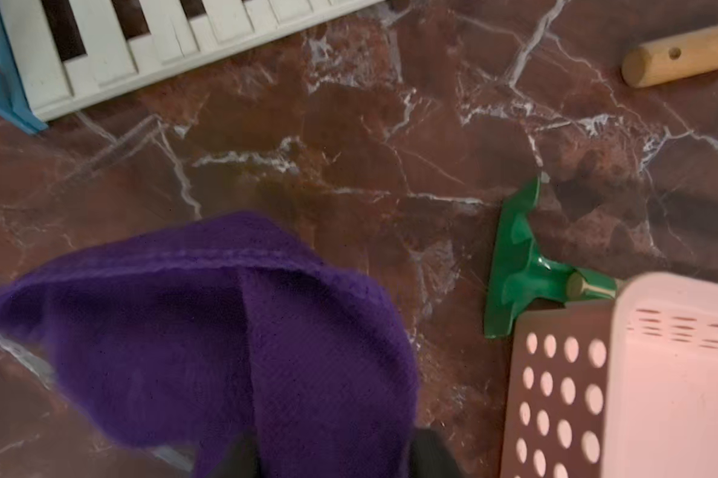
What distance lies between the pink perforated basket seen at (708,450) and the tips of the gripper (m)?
0.230 metres
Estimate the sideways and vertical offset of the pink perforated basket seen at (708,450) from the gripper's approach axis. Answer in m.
right: 0.191 metres / down: 0.105 metres
